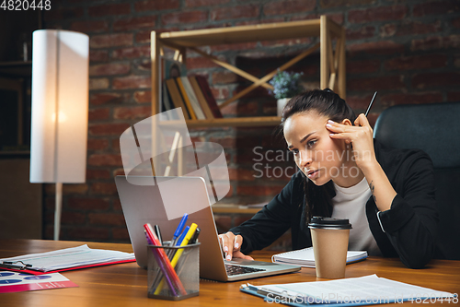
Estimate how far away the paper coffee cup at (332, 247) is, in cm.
81.3
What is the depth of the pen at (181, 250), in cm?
66.7
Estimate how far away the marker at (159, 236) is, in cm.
72.9
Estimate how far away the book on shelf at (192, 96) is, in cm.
213.7
